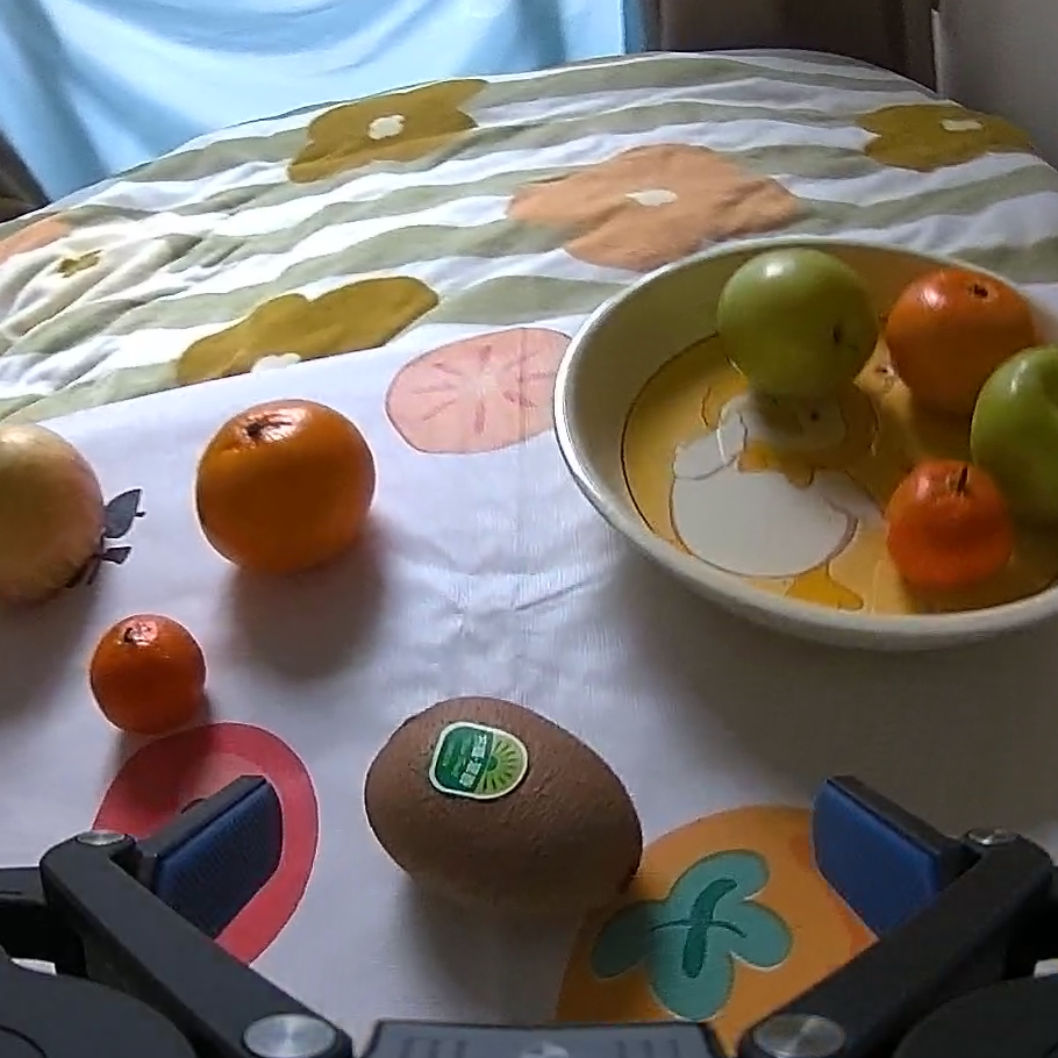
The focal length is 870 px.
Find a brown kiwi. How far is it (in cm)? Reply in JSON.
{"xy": [500, 829], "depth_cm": 17.7}
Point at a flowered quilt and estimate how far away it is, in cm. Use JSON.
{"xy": [506, 199], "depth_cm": 85.1}
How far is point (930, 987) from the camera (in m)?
0.063
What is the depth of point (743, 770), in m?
0.213
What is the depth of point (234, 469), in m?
0.257
